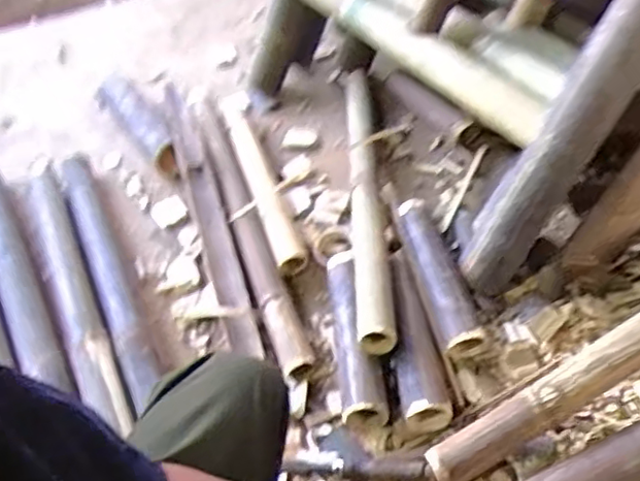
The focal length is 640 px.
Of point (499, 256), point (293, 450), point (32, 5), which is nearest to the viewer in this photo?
point (293, 450)

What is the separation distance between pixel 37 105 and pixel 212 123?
44.1 cm

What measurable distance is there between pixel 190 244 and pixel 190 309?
12.6 cm

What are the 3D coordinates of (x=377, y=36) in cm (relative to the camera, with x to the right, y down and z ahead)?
(9.8, -34.6, 108.8)

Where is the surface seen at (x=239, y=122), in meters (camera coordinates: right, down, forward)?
(-0.153, -0.224, 1.216)

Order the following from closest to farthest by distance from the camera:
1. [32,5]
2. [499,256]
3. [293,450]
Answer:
[293,450]
[499,256]
[32,5]

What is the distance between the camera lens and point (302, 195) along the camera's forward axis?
1107mm

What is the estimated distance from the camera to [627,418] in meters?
0.803

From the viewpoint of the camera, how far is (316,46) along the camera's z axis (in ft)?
4.414

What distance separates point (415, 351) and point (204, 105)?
657 mm

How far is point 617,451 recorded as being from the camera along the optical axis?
72.3 cm

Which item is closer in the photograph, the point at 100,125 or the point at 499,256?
the point at 499,256

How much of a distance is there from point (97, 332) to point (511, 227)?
59.2 centimetres

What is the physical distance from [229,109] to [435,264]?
556 millimetres

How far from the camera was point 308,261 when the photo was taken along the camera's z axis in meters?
0.992

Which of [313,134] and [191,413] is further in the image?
[313,134]

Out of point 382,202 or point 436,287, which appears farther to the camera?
point 382,202

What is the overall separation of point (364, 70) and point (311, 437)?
2.583 feet

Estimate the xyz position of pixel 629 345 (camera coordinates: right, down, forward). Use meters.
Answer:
(0.359, 0.121, 0.743)

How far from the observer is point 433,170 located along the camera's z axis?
3.713 feet

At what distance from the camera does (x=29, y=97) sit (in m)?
1.375

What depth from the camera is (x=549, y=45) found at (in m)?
0.989

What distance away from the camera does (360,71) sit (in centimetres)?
126.5
